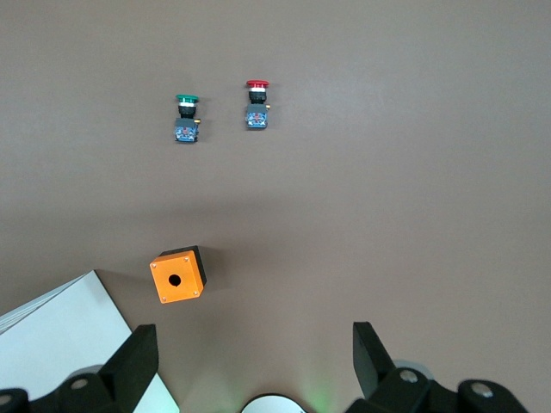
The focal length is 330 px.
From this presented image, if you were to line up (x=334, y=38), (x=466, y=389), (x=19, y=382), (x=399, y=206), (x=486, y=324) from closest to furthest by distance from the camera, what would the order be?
(x=466, y=389)
(x=19, y=382)
(x=334, y=38)
(x=399, y=206)
(x=486, y=324)

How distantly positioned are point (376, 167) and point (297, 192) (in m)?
0.15

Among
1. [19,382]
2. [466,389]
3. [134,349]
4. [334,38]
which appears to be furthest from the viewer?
[334,38]

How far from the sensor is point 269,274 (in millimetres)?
648

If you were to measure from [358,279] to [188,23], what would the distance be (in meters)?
0.55

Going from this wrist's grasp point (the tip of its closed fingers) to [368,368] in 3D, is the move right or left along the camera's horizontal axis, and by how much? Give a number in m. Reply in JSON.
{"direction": "right", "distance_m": 0.045}

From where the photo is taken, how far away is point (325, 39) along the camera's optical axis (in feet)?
1.85

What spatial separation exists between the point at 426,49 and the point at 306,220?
36.3 cm

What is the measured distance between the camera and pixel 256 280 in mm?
652

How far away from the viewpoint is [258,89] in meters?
0.56

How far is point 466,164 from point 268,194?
36.5 cm

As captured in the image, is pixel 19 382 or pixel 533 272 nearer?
pixel 19 382

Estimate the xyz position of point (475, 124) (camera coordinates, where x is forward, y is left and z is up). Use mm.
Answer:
(589, -353, 149)

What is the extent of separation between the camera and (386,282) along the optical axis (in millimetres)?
649

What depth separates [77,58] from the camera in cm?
57.5

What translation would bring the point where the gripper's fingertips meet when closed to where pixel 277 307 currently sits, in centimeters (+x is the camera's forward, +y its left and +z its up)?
(49.8, -1.1, -13.9)

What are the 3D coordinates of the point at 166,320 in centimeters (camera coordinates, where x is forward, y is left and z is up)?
(67.0, 22.4, -22.8)

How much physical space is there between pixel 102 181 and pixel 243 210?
10.56 inches

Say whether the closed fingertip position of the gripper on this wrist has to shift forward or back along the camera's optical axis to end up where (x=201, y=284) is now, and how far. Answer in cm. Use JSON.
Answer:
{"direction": "forward", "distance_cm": 44.6}

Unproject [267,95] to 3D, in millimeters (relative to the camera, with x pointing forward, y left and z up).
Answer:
(585, 18, 197)

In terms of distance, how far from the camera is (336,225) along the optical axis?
62.8 centimetres

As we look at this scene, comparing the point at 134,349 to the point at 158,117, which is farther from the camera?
the point at 158,117

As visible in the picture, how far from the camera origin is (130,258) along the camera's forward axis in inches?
25.38

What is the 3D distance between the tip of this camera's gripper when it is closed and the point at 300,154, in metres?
0.47

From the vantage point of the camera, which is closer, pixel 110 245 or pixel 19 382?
pixel 19 382

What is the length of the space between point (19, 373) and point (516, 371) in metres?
0.87

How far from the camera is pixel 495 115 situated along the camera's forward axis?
58.5 centimetres
